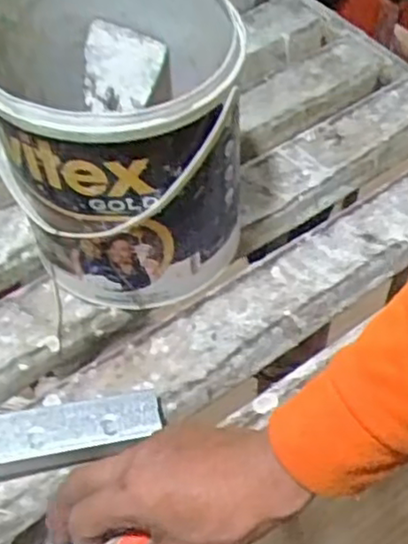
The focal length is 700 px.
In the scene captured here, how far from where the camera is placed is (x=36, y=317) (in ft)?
1.93

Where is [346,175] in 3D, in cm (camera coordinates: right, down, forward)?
(14.0, -9.4, 69.0)

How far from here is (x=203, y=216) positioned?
1.771 ft

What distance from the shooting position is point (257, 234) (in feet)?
2.16

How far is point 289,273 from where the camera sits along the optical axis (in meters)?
0.60

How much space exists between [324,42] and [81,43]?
1.102 ft

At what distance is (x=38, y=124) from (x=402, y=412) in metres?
0.28

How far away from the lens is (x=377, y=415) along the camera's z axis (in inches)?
13.55

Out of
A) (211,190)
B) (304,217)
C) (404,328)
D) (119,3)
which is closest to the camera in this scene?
(404,328)

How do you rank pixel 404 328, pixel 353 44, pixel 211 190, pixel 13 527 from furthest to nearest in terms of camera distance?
pixel 353 44 > pixel 211 190 > pixel 13 527 > pixel 404 328

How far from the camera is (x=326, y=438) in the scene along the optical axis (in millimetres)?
358

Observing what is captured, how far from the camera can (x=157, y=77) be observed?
1.987ft

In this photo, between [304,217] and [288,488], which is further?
[304,217]

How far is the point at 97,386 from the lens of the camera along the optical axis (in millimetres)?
542

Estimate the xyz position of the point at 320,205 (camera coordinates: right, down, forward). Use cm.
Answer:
(11.4, -6.4, 68.7)

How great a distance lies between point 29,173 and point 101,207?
0.05 m

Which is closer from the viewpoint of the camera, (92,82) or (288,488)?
(288,488)

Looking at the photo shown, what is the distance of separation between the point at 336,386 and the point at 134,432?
0.605ft

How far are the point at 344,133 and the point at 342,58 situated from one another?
5.16 inches

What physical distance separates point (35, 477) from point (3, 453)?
0.108 feet

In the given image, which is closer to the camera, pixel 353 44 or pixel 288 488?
pixel 288 488

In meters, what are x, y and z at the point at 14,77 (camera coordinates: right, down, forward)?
(-0.145, -0.148, 0.572)

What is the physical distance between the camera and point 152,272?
1.811 feet
